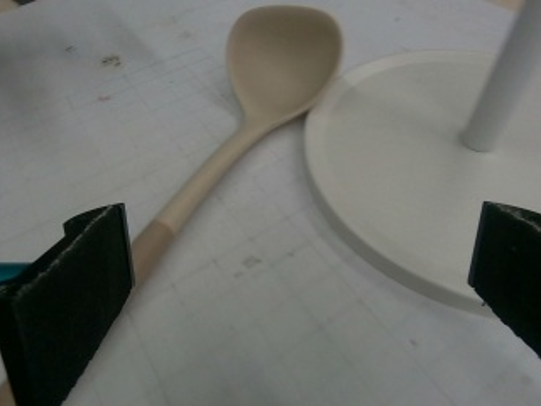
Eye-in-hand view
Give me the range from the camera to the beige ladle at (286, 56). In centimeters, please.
Somewhere near 25.7 cm.

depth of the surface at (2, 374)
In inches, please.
I'd estimate 6.2 in.

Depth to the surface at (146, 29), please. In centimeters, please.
It's roughly 35.1 cm from the lens.

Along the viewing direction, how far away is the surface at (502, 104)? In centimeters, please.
Somewhere near 19.4 cm.

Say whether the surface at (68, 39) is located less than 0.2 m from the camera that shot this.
nope

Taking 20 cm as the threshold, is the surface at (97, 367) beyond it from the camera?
nope

